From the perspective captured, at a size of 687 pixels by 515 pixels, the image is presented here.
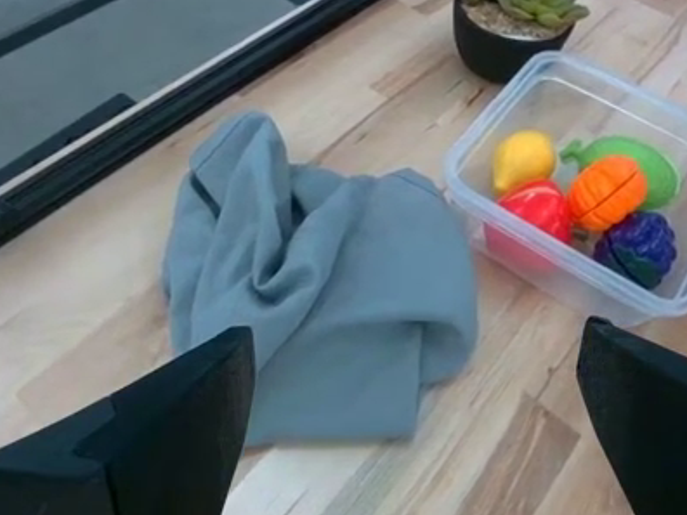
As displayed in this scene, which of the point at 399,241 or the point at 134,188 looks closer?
the point at 399,241

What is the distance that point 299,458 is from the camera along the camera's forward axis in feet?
1.03

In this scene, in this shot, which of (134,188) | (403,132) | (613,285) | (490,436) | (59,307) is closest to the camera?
(613,285)

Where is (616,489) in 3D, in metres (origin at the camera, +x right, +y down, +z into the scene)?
(0.155, 0.132, 0.314)

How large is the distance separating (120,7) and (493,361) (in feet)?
6.22

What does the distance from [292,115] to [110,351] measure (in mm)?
228

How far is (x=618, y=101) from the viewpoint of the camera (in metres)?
0.40

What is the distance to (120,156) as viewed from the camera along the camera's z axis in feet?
1.36

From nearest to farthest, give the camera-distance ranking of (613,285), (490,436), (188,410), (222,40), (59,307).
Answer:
1. (188,410)
2. (613,285)
3. (490,436)
4. (59,307)
5. (222,40)

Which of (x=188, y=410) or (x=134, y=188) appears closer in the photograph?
(x=188, y=410)

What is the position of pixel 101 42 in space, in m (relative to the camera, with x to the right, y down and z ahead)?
(-0.739, -0.658, 1.724)

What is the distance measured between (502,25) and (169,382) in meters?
0.44

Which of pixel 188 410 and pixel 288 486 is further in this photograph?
pixel 288 486

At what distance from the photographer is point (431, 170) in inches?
17.04

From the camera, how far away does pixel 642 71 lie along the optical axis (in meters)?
0.51

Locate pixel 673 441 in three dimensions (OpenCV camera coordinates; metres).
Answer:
(0.046, 0.025, 0.076)

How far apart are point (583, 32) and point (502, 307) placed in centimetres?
33.3

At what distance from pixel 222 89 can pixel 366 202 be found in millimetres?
179

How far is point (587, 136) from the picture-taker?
0.46m

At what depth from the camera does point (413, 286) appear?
0.32 m

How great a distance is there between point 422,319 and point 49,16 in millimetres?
1935

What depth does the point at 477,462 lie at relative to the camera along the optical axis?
0.32 metres

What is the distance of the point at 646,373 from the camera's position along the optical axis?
0.267 ft
